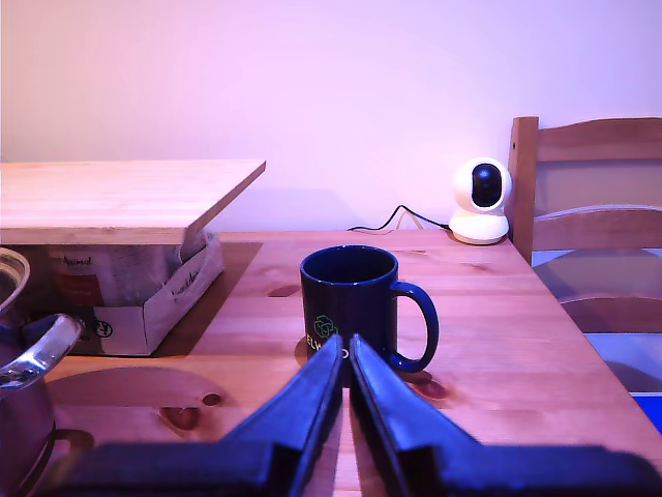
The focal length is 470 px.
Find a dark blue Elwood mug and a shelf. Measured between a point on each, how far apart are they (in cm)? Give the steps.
Dark blue Elwood mug: pixel (357, 300), depth ≈ 35.3 cm
Shelf: pixel (115, 198), depth ≈ 45.4 cm
Offset across the image ≈ 24.4 cm
Depth offset = 45.4 - 35.3 = 10.1 cm
Straight-line distance = sqrt(offset across the image^2 + depth offset^2) = sqrt(24.4^2 + 10.1^2) = 26.4 cm
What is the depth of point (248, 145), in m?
0.715
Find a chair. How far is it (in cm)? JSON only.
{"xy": [592, 230], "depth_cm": 72.1}
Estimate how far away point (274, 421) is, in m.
0.085
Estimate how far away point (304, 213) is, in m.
0.752
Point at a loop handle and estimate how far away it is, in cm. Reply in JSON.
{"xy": [36, 353], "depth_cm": 26.3}
